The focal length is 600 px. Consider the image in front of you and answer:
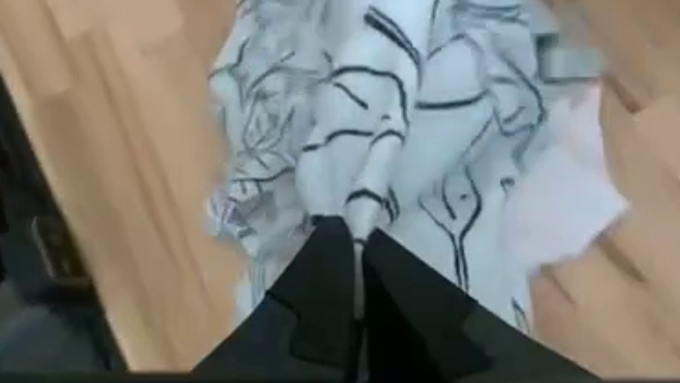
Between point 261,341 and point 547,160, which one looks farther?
point 547,160

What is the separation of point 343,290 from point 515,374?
0.025 m

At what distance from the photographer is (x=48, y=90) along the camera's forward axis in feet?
1.356

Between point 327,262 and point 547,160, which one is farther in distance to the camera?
point 547,160

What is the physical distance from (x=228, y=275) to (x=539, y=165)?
209mm

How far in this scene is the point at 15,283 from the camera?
0.332 m

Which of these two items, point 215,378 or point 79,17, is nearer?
point 215,378

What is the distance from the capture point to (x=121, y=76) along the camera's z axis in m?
0.414

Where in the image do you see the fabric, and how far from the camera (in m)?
(396, 88), 0.116 m

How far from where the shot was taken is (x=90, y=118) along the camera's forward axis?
40.8 cm

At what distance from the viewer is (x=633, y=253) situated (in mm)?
383

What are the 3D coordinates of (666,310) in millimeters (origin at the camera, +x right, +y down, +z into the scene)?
(195, 71, 376)

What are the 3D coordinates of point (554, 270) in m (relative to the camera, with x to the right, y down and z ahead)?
(0.132, 0.048, 0.382)

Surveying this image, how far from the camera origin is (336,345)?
0.065 metres

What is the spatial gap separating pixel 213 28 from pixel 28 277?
0.687ft

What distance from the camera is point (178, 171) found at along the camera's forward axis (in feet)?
1.310

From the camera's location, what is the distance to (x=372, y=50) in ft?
0.390

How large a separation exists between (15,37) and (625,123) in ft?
1.439
